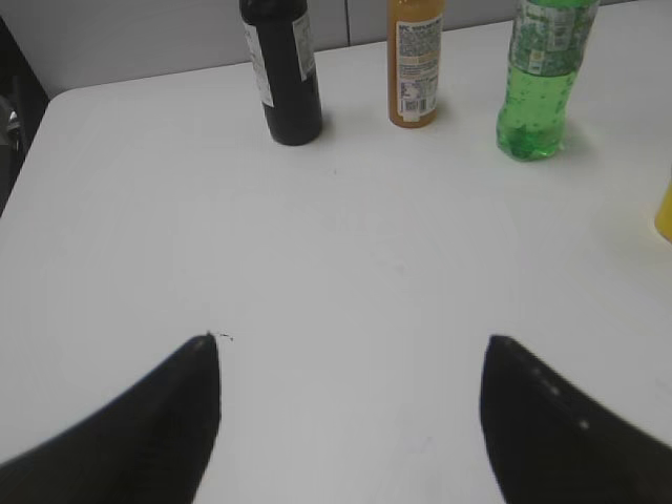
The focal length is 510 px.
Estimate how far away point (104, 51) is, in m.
0.636
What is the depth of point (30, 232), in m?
0.496
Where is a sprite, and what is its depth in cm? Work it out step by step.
Location: (541, 78)
Edge pixels: (508, 66), (572, 84)
Size in the image = √((572 − 508)² + (84 − 66)²) = 66 px
Actual size ≈ 5.2 cm
Distance = focal length × actual size ÷ size in the image = 510 × 5.2 ÷ 66 = 40.2 cm
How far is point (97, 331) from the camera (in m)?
0.418
